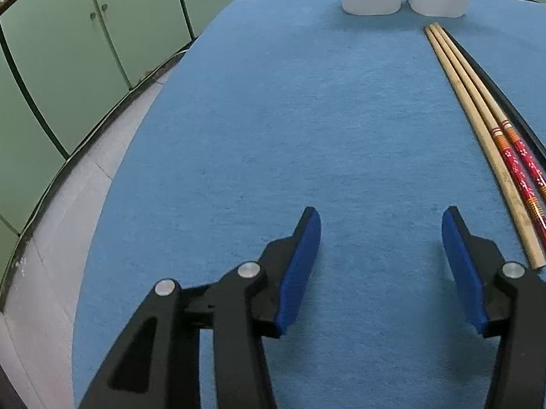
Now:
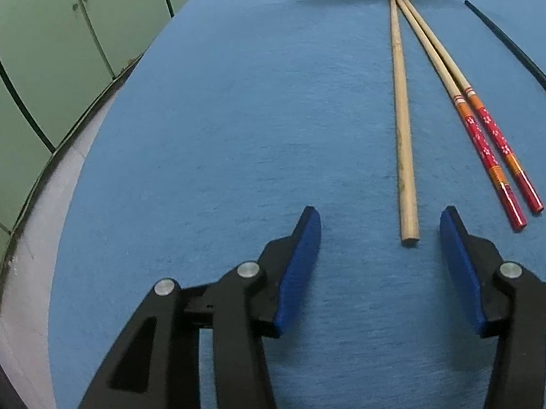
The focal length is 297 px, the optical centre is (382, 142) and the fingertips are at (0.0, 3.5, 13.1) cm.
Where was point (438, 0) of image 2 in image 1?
[469, 27]
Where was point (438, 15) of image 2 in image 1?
[472, 43]
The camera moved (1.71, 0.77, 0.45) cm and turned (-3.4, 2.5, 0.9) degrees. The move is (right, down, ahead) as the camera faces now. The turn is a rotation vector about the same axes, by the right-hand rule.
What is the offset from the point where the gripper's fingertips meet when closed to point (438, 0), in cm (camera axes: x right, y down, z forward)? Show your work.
Same point in image 1: (469, 27)
Lens distortion: too large to triangulate
Estimated depth ~ 27.9 cm
Right of the camera ~ 5.8 cm
Down from the camera ~ -14.8 cm
Offset = (right, down, depth) - fingertips = (5.8, -14.8, 27.9) - (0.0, 3.5, 13.1) = (5.8, -18.3, 14.8) cm
Would closing now pinch that exact spot? no
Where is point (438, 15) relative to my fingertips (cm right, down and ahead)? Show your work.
Same point in image 1: (472, 43)
Lens distortion: too large to triangulate
Estimated depth ~ 25.3 cm
Right of the camera ~ 5.2 cm
Down from the camera ~ -11.7 cm
Offset = (right, down, depth) - fingertips = (5.2, -11.7, 25.3) - (0.0, 3.5, 13.1) = (5.2, -15.2, 12.2) cm
Would closing now pinch that exact spot? no
